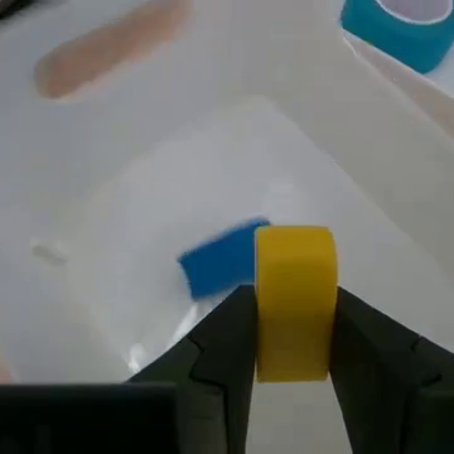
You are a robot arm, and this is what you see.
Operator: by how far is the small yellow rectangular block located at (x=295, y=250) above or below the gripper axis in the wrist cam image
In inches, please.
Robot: Relative to where the jaws point in the wrist view, the small yellow rectangular block is 0.8 inches up.
